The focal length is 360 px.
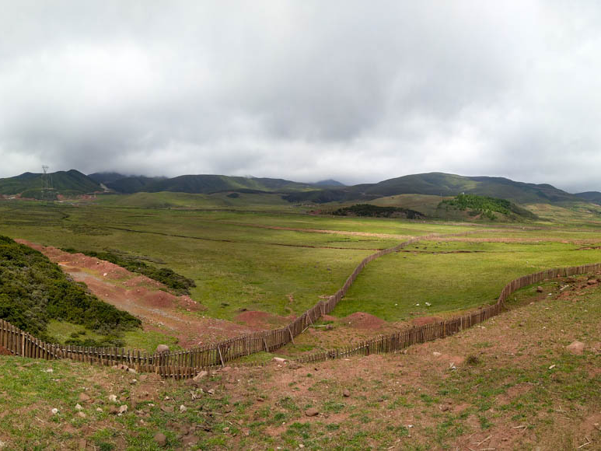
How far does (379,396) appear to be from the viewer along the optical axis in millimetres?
16550

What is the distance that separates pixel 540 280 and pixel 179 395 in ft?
131

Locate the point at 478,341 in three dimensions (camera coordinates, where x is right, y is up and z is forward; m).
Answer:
(11.23, -7.38, 23.29)

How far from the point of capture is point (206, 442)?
12.9 m

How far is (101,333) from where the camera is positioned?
2472 centimetres

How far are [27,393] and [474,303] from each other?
1475 inches

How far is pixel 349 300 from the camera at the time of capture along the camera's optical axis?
40762 millimetres

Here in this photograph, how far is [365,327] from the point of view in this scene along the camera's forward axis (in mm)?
31633

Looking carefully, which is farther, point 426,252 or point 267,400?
point 426,252

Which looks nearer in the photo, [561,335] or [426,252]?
[561,335]

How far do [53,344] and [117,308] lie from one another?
14.3 m

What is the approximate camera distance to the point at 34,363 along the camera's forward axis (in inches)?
601

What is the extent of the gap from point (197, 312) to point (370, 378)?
20.6m

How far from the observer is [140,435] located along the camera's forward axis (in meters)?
12.5

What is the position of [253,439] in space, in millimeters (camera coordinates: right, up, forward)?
(-1769, -7945, 13261)

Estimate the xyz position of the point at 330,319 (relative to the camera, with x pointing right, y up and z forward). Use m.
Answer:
(2.71, -8.83, 33.64)

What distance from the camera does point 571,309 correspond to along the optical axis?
26344 millimetres

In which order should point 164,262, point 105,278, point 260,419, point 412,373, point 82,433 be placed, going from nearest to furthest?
point 82,433 → point 260,419 → point 412,373 → point 105,278 → point 164,262

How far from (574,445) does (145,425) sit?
14012 mm

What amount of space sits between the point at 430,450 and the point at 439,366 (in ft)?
28.1

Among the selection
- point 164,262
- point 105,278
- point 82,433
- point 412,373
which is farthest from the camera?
point 164,262

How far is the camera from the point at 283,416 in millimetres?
14894

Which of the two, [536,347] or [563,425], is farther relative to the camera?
[536,347]
